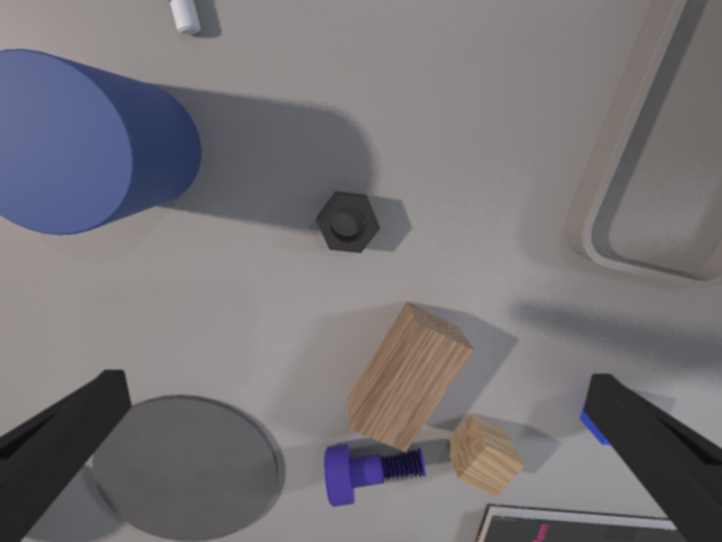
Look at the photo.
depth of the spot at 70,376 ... 0.21m
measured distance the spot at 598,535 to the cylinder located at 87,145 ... 0.34m
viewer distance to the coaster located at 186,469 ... 0.23m
